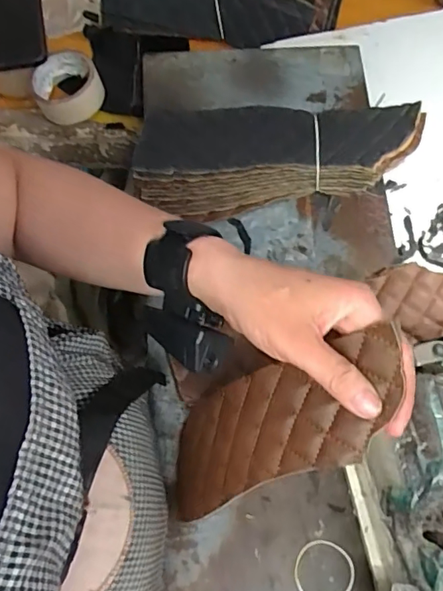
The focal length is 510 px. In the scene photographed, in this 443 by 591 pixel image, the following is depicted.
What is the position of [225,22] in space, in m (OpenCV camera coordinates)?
(0.005, -0.350, 0.662)

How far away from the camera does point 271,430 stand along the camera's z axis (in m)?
0.315

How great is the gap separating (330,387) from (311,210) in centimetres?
29.4

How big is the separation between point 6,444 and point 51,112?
0.552m

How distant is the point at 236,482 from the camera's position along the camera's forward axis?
0.340 m

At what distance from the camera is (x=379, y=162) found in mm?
481

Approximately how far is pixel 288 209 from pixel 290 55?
0.667ft

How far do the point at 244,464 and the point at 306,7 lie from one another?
1.793 ft

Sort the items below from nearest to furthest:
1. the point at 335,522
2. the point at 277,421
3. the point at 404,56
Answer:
the point at 277,421, the point at 335,522, the point at 404,56

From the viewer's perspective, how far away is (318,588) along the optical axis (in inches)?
16.33

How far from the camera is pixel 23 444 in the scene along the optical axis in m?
0.229

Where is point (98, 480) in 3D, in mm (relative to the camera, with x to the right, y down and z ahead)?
(-76, 114, 316)

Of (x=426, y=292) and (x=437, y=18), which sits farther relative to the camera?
(x=437, y=18)

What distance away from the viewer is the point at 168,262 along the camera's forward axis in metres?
0.321

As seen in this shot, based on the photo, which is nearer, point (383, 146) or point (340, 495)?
point (340, 495)

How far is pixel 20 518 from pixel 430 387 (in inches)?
9.87

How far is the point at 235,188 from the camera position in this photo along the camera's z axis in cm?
50.5

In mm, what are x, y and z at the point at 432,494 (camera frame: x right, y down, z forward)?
(130, 122, 315)

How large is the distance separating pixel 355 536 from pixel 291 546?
5.4 cm

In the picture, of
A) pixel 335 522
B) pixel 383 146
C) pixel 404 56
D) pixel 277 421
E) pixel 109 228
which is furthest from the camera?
pixel 404 56

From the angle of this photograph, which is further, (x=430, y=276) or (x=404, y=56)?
(x=404, y=56)

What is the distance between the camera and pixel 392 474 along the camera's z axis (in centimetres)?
34.0

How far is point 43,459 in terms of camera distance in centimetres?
23.7
